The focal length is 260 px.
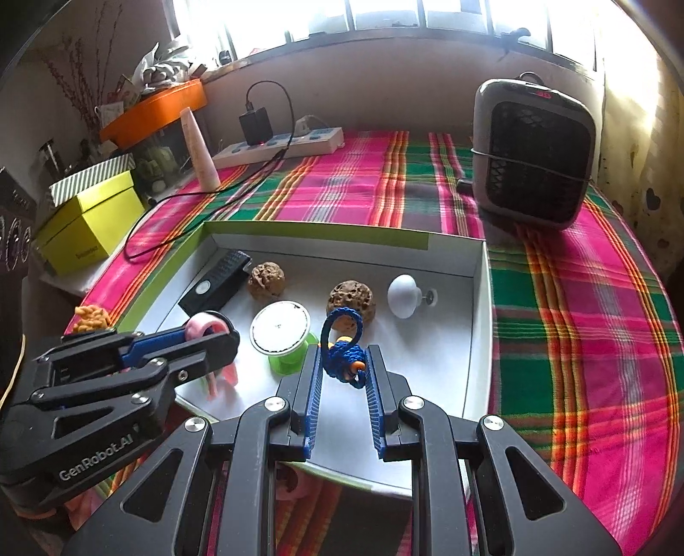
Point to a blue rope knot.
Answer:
(344, 355)

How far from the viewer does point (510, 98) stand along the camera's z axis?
13.1 cm

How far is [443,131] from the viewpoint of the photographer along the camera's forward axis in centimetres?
40.8

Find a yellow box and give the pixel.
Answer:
(89, 223)

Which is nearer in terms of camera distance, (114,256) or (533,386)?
(533,386)

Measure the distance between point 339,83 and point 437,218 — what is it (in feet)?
1.324

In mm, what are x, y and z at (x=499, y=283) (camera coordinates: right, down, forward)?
(116, -3, 167)

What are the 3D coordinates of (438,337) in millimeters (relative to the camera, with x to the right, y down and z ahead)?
(59, 30, 148)

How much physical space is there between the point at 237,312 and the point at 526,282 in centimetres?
22.0

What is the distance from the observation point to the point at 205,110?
48.1cm

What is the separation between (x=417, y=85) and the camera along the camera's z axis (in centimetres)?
38.0

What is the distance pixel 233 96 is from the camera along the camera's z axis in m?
0.457

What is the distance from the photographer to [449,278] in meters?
0.174

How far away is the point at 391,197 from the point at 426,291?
0.424 feet

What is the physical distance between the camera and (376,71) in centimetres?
38.0

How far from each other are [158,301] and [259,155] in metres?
0.325

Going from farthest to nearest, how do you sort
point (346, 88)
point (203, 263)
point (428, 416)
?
point (346, 88) > point (203, 263) > point (428, 416)

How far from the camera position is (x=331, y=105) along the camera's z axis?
0.452m

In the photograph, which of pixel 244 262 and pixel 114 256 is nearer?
pixel 244 262
